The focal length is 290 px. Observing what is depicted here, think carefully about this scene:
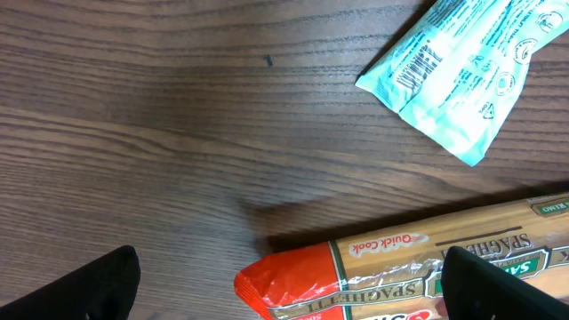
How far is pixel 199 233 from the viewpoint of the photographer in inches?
8.76

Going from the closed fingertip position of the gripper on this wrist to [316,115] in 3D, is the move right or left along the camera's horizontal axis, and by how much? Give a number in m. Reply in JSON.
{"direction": "right", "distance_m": 0.021}

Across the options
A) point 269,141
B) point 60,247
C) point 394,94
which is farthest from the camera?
point 60,247

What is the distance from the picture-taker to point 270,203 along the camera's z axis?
0.213 meters

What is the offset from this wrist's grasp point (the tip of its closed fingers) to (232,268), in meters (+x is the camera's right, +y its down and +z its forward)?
(-0.042, 0.053, 0.138)

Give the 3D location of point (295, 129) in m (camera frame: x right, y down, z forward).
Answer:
(0.007, -0.021, 0.195)

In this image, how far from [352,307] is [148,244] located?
6.26 inches

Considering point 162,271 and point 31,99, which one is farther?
point 162,271

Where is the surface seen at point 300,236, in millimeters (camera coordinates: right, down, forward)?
(11, 58, 222)

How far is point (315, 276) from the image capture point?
182mm

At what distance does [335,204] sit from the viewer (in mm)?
213

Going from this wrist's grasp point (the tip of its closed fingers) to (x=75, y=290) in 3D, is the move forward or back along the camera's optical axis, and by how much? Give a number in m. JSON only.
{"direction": "back", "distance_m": 0.027}

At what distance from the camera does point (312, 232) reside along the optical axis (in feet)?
0.726

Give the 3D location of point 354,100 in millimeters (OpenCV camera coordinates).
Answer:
(45, -40, 189)

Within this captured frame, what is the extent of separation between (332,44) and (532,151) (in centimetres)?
15.9

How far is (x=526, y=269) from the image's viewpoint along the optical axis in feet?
0.592

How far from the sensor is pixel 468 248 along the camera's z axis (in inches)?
7.12

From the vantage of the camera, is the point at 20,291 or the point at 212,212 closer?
the point at 212,212

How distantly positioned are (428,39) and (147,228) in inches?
8.97

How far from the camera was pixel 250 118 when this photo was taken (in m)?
0.193

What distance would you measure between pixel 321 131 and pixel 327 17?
0.070 m

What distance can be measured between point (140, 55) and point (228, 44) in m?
0.057

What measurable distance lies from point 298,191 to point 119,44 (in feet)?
0.496

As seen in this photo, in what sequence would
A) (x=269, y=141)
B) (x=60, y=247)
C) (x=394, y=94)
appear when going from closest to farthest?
(x=394, y=94), (x=269, y=141), (x=60, y=247)

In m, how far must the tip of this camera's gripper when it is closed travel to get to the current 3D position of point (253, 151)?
0.115

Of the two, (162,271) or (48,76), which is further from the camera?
(162,271)

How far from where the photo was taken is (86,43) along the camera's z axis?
17.9 centimetres
